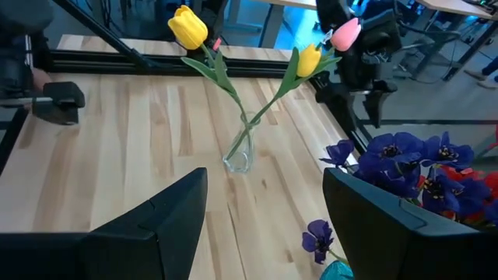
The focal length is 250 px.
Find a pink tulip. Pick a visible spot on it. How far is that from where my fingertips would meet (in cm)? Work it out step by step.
Where the fingertips would meet: at (272, 180), depth ≈ 10.9 cm
Pink tulip: at (347, 33), depth ≈ 37.0 cm
Ahead = object depth - fingertip depth = 37.0 - 10.9 = 26.1 cm
Right of the fingertips ≈ 13.6 cm
Down from the fingertips ≈ -17.2 cm
Total distance = sqrt(ahead^2 + right^2 + down^2) = sqrt(26.1^2 + 13.6^2 + (-17.2)^2) = 34.1 cm
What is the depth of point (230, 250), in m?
0.409
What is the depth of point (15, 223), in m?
0.369
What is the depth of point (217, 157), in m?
0.532
